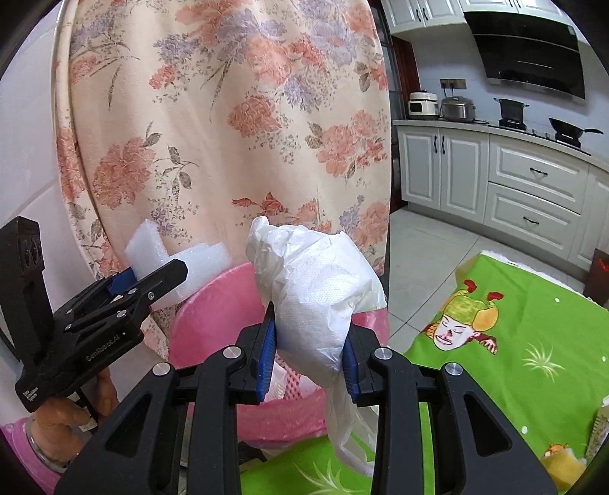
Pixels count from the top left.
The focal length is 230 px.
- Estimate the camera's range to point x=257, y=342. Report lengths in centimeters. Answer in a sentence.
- Along the camera's viewing axis, point x=257, y=342 is 8.6 centimetres out.
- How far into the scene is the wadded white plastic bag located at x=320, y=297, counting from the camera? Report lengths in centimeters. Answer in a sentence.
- The photo places the wadded white plastic bag located at x=320, y=297 at a depth of 10.0 centimetres.
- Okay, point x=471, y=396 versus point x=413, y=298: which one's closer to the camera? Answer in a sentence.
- Between point x=413, y=298 and point x=471, y=396, the nearer to the camera turns out to be point x=471, y=396.
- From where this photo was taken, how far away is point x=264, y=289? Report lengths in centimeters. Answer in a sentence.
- The photo places point x=264, y=289 at a depth of 11.8 centimetres.
